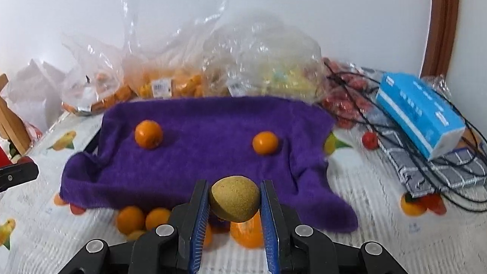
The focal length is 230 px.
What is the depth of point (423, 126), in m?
0.249
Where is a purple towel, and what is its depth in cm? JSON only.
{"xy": [207, 134], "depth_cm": 36.3}
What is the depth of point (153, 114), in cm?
40.2
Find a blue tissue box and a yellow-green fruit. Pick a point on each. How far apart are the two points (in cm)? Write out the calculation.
Blue tissue box: pixel (425, 117), depth: about 24.4 cm
Yellow-green fruit: pixel (235, 198), depth: about 10.7 cm
Difference in the image plane: about 27.2 cm
Depth difference = 24.4 - 10.7 = 13.7 cm
Distance = sqrt(difference in the image plane^2 + depth difference^2) = sqrt(27.2^2 + 13.7^2) = 30.5 cm
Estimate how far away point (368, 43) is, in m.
0.449
